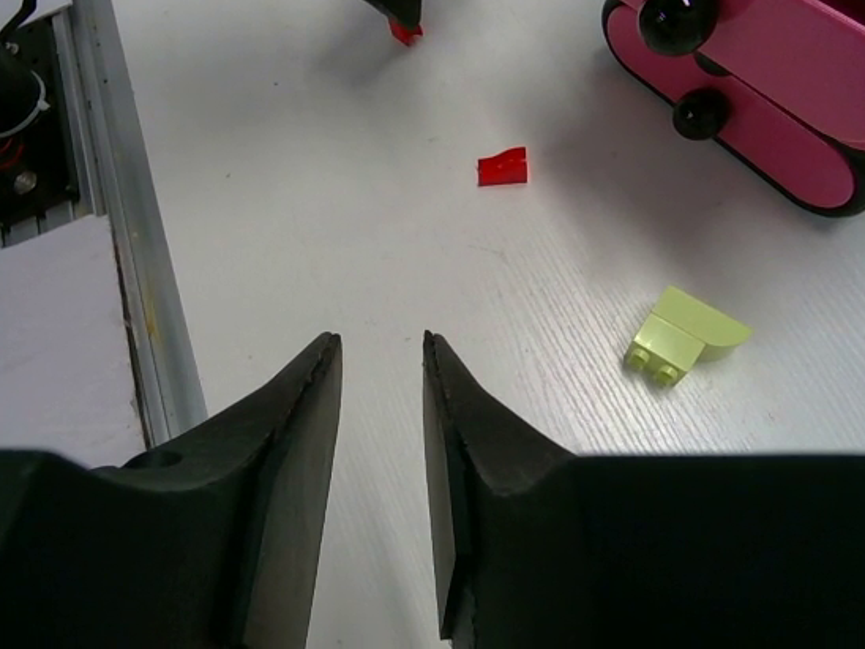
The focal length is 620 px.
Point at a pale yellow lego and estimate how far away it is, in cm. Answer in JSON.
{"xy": [682, 332], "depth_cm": 32.0}
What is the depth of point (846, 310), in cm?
33.8
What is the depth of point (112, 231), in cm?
45.4
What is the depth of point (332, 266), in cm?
40.9
